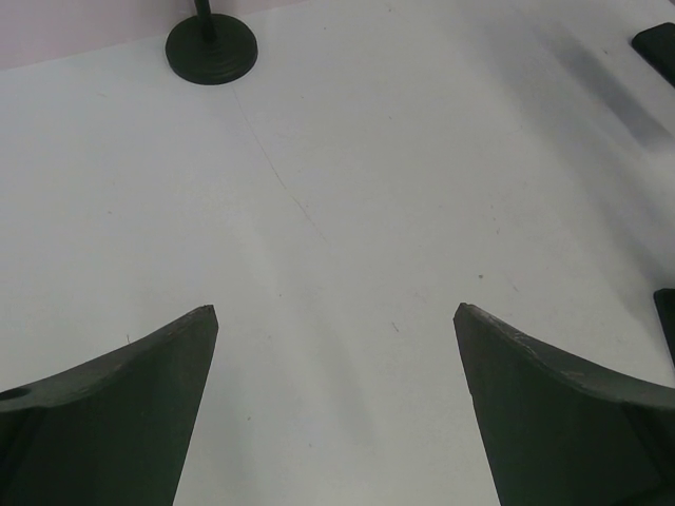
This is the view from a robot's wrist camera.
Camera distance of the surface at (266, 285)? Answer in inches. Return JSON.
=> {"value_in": 15.6}
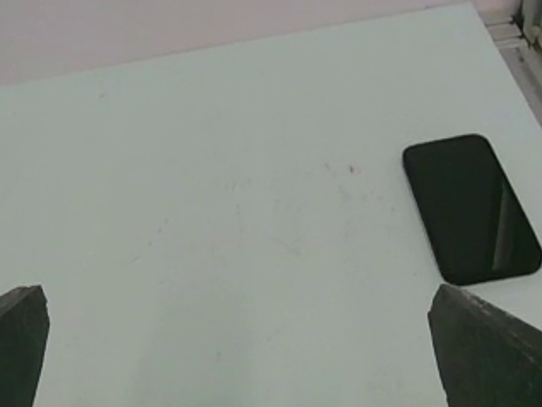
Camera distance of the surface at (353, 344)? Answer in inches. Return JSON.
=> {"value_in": 18.6}
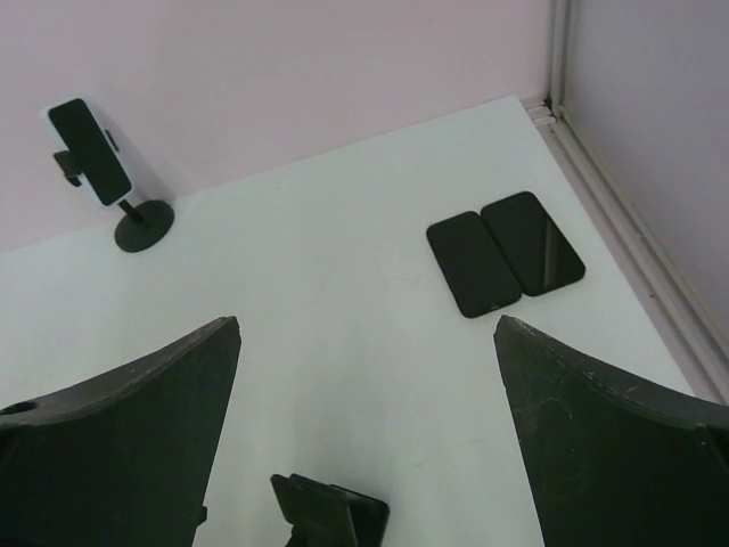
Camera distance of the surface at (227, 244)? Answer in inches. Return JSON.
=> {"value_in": 27.6}
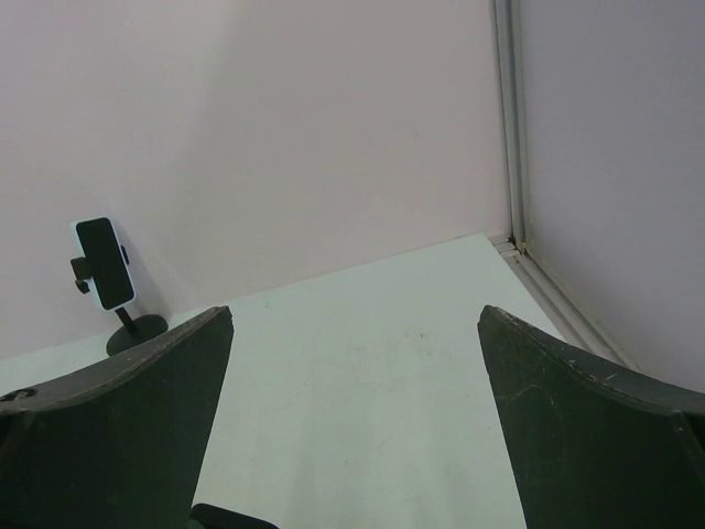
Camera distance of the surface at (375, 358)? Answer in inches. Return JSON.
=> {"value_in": 23.5}
